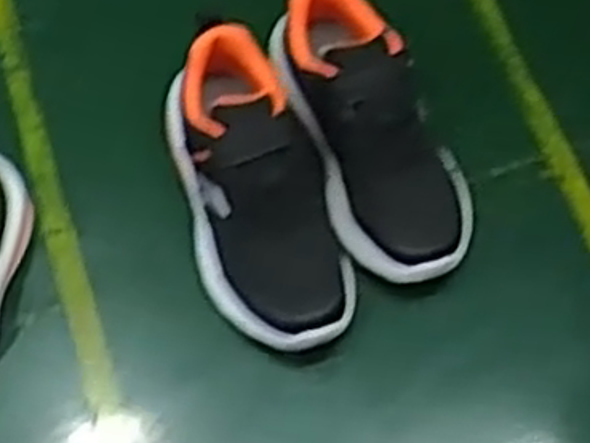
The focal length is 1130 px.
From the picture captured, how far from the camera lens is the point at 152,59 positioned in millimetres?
861

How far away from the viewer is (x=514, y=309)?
0.77 m

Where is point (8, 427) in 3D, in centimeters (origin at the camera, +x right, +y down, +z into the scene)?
(-18.5, 13.3, 71.2)

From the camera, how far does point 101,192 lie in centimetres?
84.7

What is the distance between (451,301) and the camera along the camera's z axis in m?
0.77

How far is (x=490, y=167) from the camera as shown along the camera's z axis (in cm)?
81.4

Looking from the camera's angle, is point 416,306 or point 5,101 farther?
point 5,101

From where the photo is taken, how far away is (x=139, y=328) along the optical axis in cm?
81.8

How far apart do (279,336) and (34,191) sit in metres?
0.21

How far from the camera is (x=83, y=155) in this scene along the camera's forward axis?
852 millimetres

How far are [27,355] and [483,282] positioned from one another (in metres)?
0.31

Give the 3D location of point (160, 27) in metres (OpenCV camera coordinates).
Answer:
(-0.103, -0.146, 0.869)

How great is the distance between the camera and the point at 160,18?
87.1 centimetres

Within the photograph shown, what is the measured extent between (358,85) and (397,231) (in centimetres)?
9.8

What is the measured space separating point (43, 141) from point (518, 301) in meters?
0.36

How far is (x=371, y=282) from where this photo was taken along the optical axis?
762 mm

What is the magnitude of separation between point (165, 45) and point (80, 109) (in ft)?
0.26

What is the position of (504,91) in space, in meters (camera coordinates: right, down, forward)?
(0.149, -0.092, 0.838)

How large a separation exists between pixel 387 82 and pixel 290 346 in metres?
0.18
